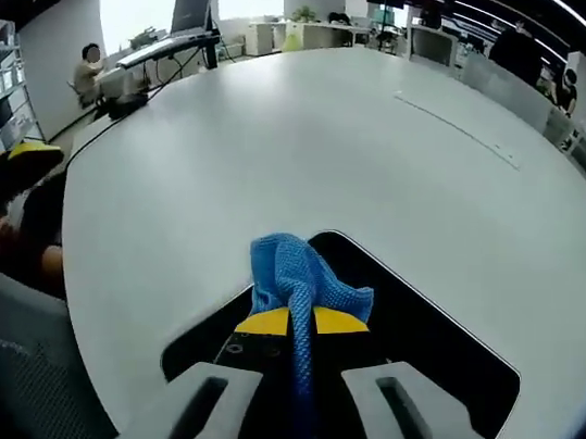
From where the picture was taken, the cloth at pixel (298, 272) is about 121 millimetres away.
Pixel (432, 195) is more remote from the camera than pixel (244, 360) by 137 millimetres.
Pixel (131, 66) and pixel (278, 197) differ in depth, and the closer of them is pixel (278, 197).
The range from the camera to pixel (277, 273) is 126 millimetres.
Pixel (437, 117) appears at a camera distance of 339 millimetres.
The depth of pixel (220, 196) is 199 millimetres.
